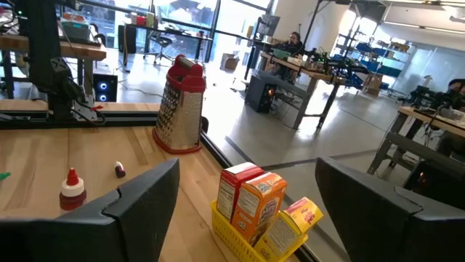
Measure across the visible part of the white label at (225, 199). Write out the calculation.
Real size ≈ 6.0 cm
Endpoints: (224, 215), (227, 182)
Apparent size = √((227 - 224)² + (215 - 182)²) = 33 px
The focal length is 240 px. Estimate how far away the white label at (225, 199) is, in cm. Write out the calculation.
Depth = focal length · real size / apparent size = 240 · 6.0 / 33 = 43.6 cm
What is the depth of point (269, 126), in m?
3.27
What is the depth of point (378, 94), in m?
4.82
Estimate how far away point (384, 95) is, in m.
4.81
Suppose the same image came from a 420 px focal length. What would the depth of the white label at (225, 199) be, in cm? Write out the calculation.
Depth = focal length · real size / apparent size = 420 · 6.0 / 33 = 76.4 cm
